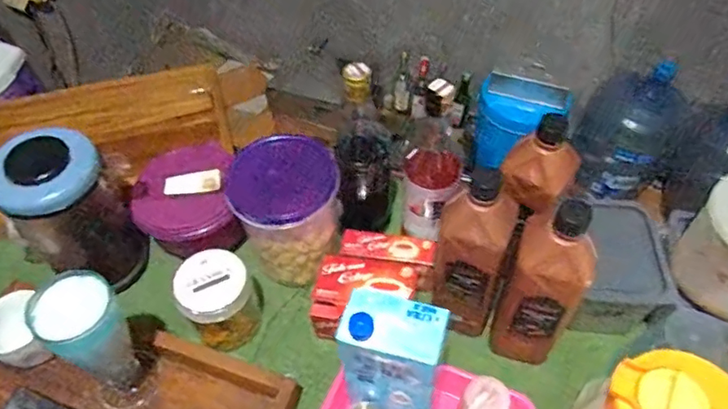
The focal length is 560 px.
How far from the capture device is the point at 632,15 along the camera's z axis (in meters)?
1.529

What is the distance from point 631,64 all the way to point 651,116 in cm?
15.7

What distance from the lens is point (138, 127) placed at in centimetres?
101.7

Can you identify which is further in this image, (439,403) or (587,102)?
(587,102)

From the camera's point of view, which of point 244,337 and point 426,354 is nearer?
point 426,354

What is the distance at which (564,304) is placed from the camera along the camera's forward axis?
1.834 ft

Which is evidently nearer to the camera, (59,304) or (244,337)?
(59,304)

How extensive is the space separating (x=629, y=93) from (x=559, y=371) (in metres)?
1.209

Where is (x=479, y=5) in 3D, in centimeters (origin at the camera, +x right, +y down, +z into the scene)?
(35.6, -61.5, 171.7)

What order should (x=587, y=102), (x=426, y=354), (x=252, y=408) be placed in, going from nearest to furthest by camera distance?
(x=426, y=354) < (x=252, y=408) < (x=587, y=102)

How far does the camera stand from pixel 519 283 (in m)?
0.557

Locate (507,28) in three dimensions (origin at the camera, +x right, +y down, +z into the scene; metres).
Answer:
(0.444, -0.544, 1.717)

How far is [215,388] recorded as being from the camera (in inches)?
25.98

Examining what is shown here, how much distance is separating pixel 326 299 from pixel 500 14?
1.338 m

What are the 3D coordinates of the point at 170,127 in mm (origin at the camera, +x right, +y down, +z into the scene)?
(-352, -140, 1012)

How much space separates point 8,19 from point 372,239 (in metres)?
1.703

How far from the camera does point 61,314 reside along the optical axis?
1.775ft

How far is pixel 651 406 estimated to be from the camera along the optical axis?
1.243 feet

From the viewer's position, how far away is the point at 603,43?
1586mm

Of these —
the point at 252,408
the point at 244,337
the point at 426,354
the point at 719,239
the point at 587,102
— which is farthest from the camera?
the point at 587,102

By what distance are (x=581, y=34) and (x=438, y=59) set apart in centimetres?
44.7

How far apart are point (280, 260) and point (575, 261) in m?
0.357

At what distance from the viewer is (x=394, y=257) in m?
0.716
